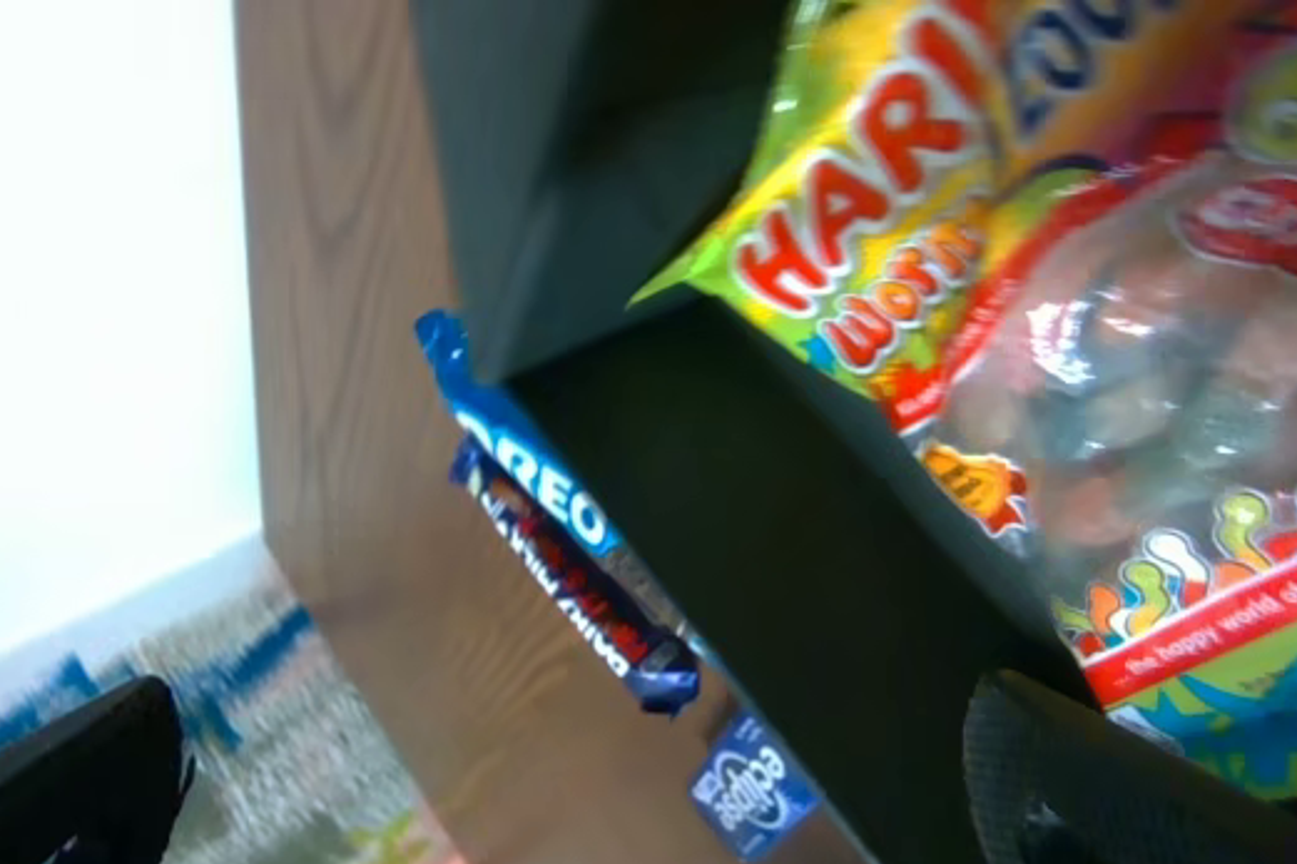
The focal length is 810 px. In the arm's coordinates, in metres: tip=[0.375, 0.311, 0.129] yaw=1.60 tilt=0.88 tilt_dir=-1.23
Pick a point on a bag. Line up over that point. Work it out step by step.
Bag: at (1064, 324)
Where the gripper would land: (1015, 386)
Offset right in the picture ≈ 0.003 m
Offset up in the picture ≈ 0.015 m
Picture right, in the arm's axes = (cos(yaw), sin(yaw)) = (cos(1.60), sin(1.60)) = (-0.029, 1.000)
Picture up, in the arm's axes = (-sin(yaw), cos(yaw)) = (-1.000, -0.029)
Move = offset right × picture right + offset up × picture up = 0.003 × (-0.029, 1.000) + 0.015 × (-1.000, -0.029) = (-0.015, 0.003) m
Target = tip + move = (0.375, 0.311) + (-0.015, 0.003) = (0.360, 0.314) m
Distance to move = √((-0.015)² + 0.003²) = 0.015 m
Lined up to begin with (within 0.02 m)? 0.015 < 0.02, so yes
